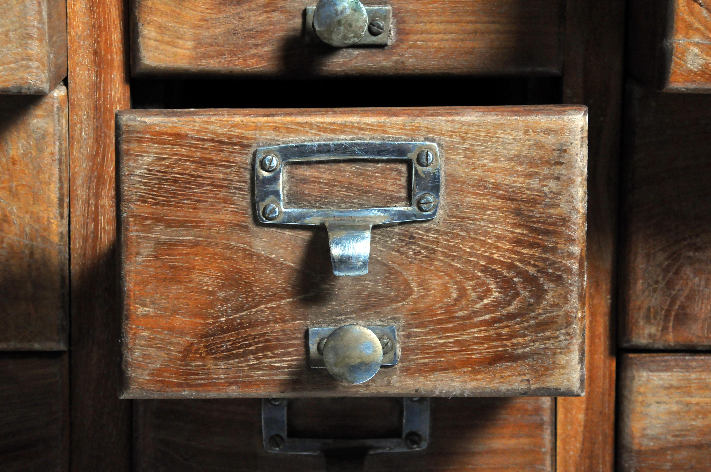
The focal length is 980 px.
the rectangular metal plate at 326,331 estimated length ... 0.03 m
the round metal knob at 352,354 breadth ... 0.02 m
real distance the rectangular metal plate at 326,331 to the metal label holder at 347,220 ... 0.04 m
